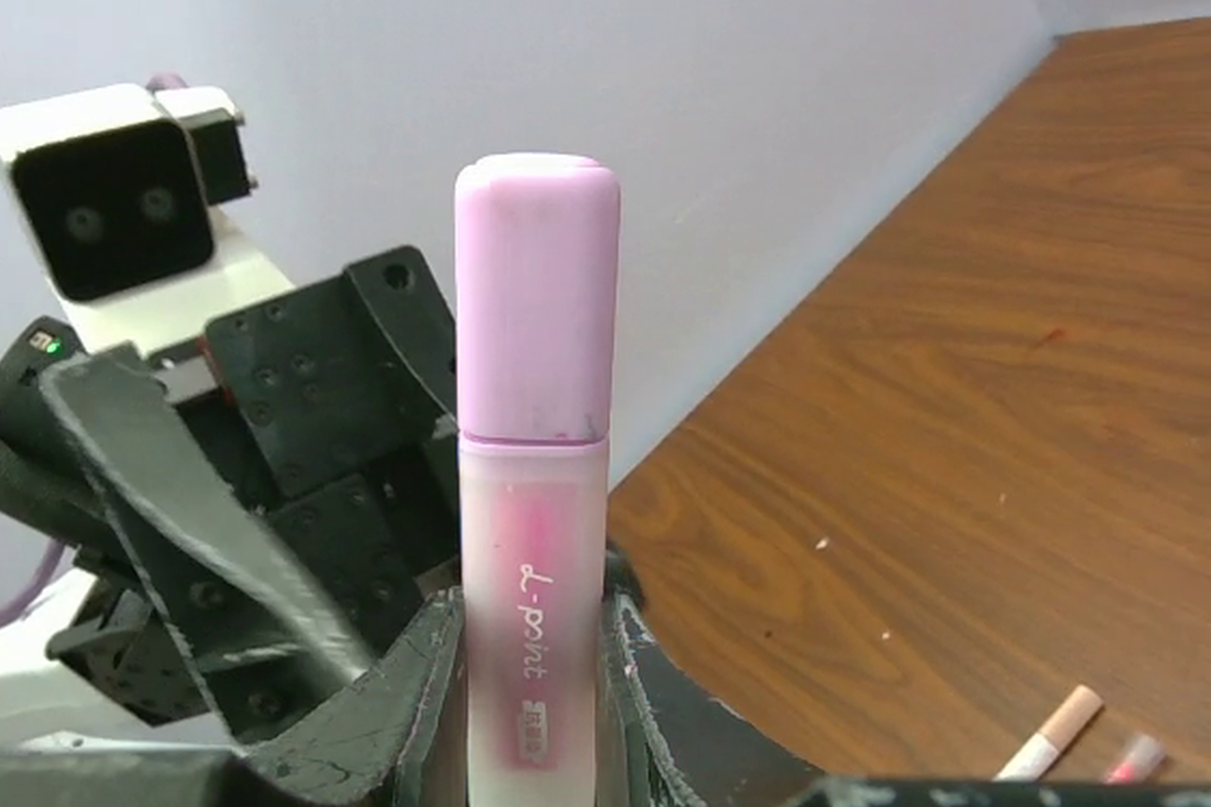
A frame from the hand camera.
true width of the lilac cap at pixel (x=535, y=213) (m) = 0.02
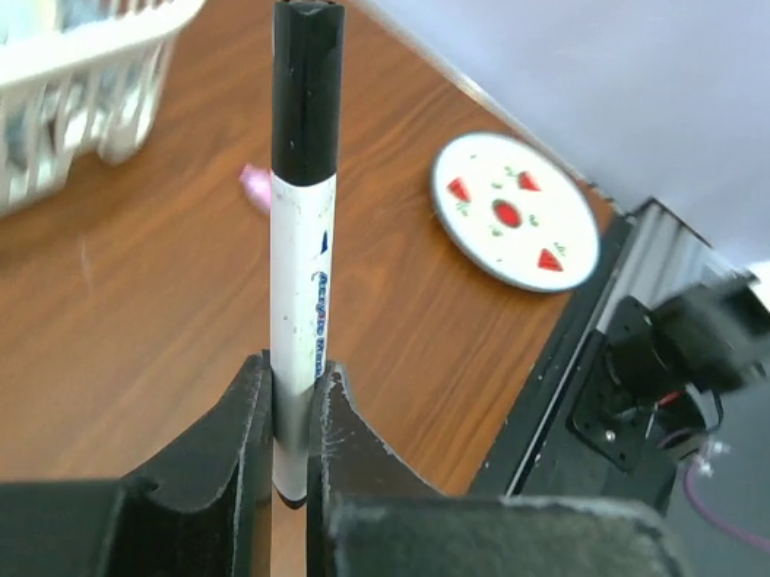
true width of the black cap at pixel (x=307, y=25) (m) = 0.01
